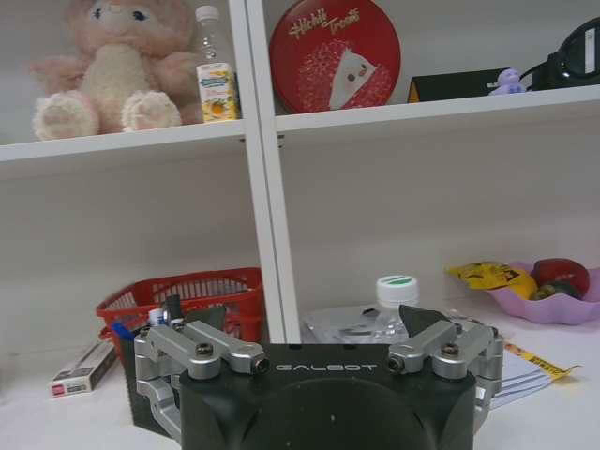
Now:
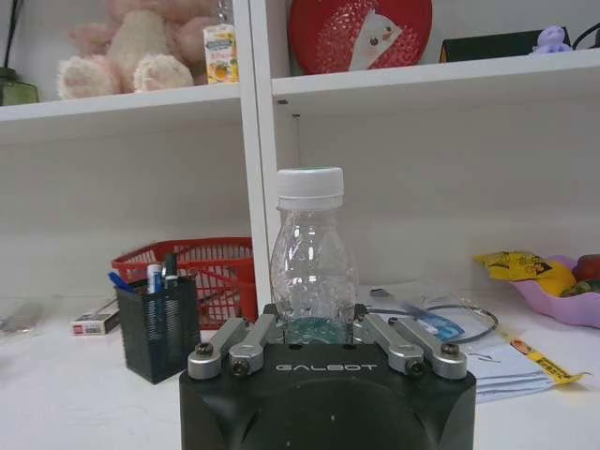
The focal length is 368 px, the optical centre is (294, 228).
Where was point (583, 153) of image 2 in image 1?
[527, 172]
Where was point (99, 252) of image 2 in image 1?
[65, 299]
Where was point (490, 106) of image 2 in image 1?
[450, 133]
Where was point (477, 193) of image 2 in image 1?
[445, 211]
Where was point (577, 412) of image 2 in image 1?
[579, 402]
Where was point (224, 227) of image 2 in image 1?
[206, 261]
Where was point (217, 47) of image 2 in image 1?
[212, 84]
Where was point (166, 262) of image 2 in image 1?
[168, 305]
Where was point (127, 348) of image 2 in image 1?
[133, 403]
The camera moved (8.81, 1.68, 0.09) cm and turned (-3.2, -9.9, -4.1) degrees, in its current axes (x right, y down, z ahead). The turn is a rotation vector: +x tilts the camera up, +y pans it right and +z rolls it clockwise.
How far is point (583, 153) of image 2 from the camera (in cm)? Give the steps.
Match in image 1: (527, 172)
Lens distortion: small
With the camera's turn undone = (527, 172) rotated by (3.2, 9.9, 4.1) degrees = (636, 163)
Disparity in x = 636 - 583 = 53 px
Pixels from centre = 636 - 294 = 342 px
Depth = (focal length × move right - pixels from centre × move ahead) / disparity = (368 × 8.81 - 342 × 0.09) / 53 = (3242.08 - 30.78) / 53 = 3211.3 / 53 = 60.6 cm
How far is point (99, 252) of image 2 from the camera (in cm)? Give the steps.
Match in image 1: (65, 299)
Lens distortion: small
With the camera's turn undone = (65, 299) rotated by (3.2, 9.9, 4.1) degrees = (143, 260)
Disparity in x = 143 - 99 = 44 px
Pixels from centre = 143 - 294 = -151 px
Depth = (focal length × move right - pixels from centre × move ahead) / disparity = (368 × 8.81 - (-151) × 0.09) / 44 = (3242.08 - (-13.59)) / 44 = 3255.67 / 44 = 74.0 cm
